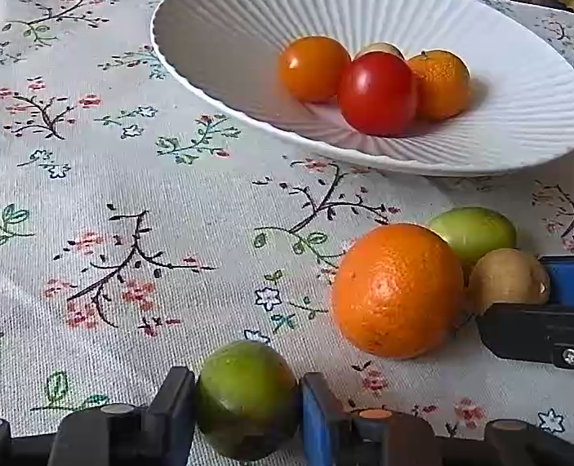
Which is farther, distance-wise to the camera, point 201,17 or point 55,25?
point 55,25

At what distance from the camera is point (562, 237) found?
9.70 inches

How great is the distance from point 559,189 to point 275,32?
0.166 meters

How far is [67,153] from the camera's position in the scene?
0.236 m

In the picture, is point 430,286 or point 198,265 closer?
point 430,286

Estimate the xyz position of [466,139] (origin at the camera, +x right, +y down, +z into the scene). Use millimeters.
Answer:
(81, -42, 263)

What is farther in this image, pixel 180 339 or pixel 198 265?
pixel 198 265

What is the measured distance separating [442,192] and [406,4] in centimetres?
14.4

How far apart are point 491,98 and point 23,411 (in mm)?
252

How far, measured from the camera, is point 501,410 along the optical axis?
0.180 meters

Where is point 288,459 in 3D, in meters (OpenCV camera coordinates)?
(0.001, 0.062, 0.158)

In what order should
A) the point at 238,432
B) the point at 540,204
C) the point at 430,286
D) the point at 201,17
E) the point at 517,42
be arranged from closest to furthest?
the point at 238,432, the point at 430,286, the point at 540,204, the point at 201,17, the point at 517,42

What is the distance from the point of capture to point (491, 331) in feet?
0.592

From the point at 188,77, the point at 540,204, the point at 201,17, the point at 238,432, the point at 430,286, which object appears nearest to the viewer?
the point at 238,432

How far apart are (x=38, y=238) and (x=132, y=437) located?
120 mm

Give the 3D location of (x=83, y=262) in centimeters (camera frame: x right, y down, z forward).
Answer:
(-6.8, 1.0, 19.6)

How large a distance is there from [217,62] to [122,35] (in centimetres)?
9.5

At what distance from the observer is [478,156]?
0.239 metres

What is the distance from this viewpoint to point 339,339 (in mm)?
192

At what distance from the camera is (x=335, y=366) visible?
185 millimetres

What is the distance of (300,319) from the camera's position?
0.196m

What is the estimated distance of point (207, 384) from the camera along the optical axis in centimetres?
14.0

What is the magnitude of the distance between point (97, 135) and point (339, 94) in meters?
0.107
